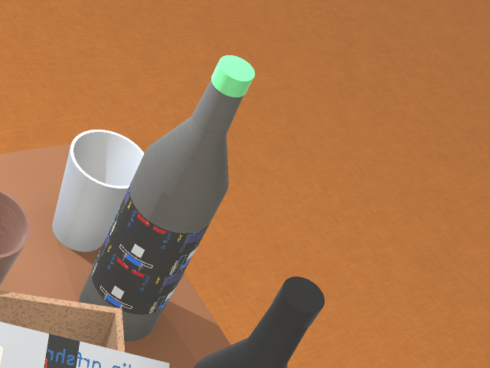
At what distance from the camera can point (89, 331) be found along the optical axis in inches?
40.33

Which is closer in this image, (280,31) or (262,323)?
(262,323)

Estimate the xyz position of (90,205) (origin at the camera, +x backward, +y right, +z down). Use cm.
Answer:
(-109.9, -14.2, 2.0)

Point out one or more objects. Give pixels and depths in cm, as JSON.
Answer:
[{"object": "cup", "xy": [91, 197], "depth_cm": 109.0}]

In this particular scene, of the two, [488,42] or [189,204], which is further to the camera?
[488,42]

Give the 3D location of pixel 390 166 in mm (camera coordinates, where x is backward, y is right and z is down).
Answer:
(-2553, 311, -37)

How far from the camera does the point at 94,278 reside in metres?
1.071

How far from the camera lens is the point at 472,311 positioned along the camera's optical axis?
7.613 ft

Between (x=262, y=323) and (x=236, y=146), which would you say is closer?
(x=262, y=323)

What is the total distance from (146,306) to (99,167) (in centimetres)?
16.3

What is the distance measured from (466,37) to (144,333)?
215.0 centimetres

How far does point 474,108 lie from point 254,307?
997mm

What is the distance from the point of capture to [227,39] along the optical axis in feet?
8.711

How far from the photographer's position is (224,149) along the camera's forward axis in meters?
0.974

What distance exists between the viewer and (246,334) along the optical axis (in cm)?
204.9

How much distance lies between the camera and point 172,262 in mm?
1026

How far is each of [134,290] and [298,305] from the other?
305 mm

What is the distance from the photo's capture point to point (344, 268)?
7.433 feet
